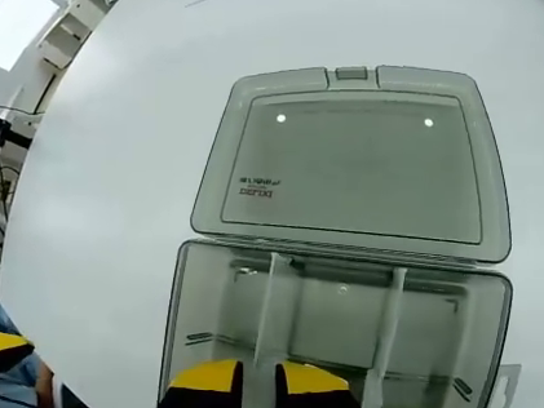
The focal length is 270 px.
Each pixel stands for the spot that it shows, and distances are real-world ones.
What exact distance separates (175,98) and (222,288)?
196 millimetres

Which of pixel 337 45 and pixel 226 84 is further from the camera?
pixel 226 84

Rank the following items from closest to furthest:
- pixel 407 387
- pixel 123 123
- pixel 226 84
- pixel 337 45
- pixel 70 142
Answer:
pixel 407 387, pixel 337 45, pixel 226 84, pixel 123 123, pixel 70 142

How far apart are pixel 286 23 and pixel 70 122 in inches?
15.12

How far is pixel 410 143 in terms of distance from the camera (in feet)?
0.439

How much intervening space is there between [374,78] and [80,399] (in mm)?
400

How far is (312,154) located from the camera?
0.150 metres

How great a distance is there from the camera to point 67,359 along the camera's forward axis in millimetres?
209

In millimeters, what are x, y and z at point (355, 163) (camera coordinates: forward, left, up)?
(140, -44, 22)

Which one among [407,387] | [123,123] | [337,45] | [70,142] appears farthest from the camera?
[70,142]

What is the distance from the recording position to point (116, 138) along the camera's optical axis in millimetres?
274

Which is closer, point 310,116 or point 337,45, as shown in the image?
point 310,116

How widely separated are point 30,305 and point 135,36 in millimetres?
479

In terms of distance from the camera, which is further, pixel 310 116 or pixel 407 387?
pixel 310 116

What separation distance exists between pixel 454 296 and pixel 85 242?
324 mm

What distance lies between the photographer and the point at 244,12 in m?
0.269

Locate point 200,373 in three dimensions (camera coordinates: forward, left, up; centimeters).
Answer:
(8.5, 2.6, -6.3)

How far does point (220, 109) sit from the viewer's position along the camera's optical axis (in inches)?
8.74

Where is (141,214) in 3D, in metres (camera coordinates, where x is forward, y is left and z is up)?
(0.218, 0.113, -0.007)

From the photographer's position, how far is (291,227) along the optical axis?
13.3 cm

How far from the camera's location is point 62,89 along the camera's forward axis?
47.1 centimetres

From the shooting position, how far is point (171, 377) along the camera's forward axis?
11.8 centimetres

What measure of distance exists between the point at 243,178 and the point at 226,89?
11.6 cm
